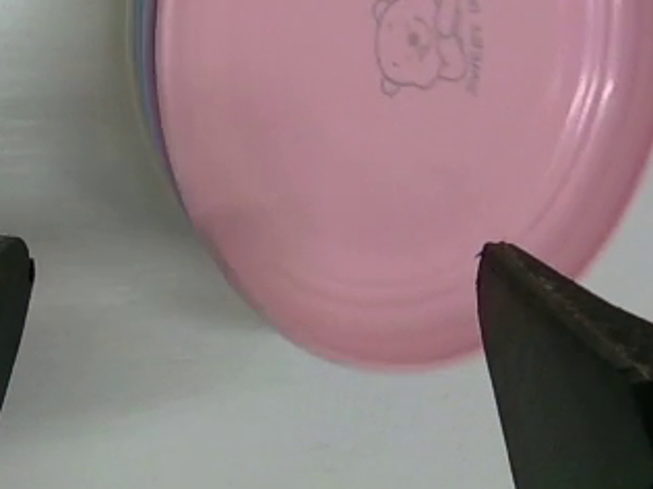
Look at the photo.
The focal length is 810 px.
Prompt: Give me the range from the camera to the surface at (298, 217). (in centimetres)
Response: approx. 25.1 centimetres

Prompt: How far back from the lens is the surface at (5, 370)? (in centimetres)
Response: approx. 13.9 centimetres

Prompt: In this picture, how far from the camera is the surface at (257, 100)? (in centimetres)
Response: approx. 23.0 centimetres

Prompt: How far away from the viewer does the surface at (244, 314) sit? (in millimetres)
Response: approx. 292 millimetres

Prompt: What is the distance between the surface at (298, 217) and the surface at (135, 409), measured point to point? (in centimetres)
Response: approx. 9.3 centimetres

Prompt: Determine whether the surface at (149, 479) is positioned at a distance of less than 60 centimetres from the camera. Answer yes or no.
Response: yes

